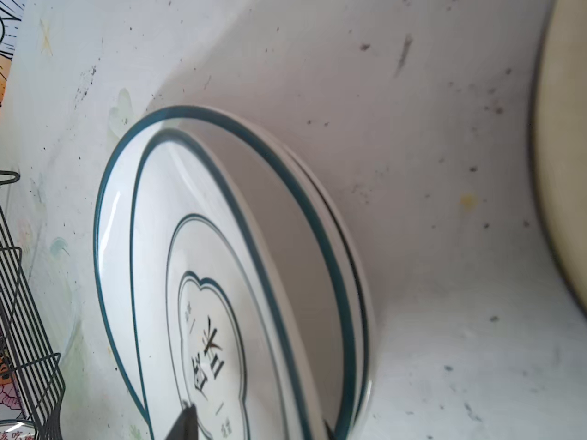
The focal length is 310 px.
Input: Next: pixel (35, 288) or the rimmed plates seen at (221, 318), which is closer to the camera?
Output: Closer: the rimmed plates seen at (221, 318)
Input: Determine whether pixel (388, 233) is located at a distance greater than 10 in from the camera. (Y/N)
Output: N
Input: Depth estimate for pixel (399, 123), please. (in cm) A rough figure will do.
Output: About 12 cm from the camera.
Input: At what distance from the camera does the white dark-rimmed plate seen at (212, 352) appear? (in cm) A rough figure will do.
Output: I'd say 12 cm.
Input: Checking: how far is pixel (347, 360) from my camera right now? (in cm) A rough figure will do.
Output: It's roughly 10 cm from the lens.
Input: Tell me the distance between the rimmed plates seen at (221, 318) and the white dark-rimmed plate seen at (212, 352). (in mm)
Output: Estimated: 17 mm.
